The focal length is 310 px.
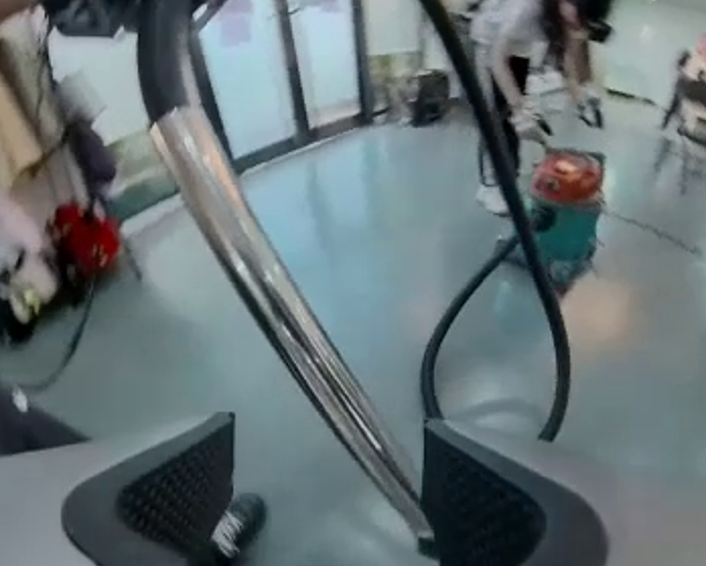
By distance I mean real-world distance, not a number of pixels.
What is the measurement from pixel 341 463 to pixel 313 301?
623mm

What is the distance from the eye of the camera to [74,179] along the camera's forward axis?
1157mm

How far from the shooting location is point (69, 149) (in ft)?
3.502

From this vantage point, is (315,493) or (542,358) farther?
(542,358)

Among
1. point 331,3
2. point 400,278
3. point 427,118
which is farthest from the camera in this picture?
point 427,118

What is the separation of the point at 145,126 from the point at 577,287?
2.650 meters

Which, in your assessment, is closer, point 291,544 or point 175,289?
point 291,544

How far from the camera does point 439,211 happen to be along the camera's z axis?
160.3 cm

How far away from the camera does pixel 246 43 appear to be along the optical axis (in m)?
1.885

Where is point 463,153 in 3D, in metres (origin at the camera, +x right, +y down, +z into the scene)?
(0.867, -0.995, 2.211)

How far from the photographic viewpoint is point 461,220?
1.523 metres

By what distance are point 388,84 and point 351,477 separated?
3.317m

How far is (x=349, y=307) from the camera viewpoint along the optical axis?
1.151 m

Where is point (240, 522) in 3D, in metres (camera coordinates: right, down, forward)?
(-0.245, 0.550, 0.575)

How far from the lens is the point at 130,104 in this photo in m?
1.570

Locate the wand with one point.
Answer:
(278,311)

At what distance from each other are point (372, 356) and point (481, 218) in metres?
0.985

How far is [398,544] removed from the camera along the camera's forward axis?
1.895ft
